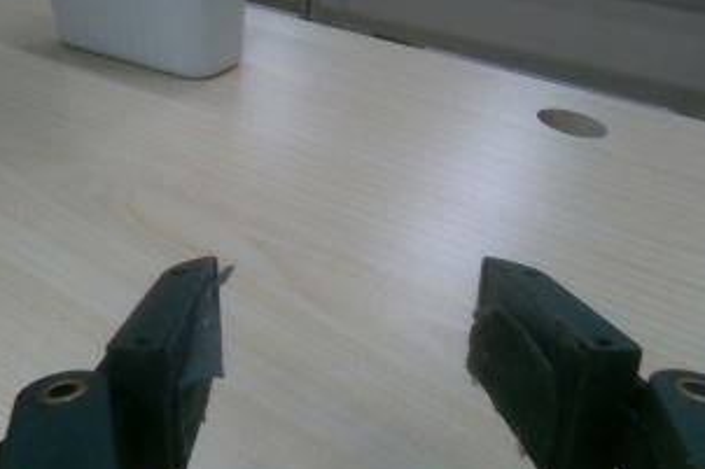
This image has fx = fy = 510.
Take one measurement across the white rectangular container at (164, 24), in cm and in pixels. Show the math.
Physical span ~ 14.2 cm
Edges: (59, 28), (243, 28)
Span in pixels = 243 - 59 = 184 px
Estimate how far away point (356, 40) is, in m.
0.477
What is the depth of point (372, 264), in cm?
22.1
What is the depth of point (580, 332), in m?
0.072
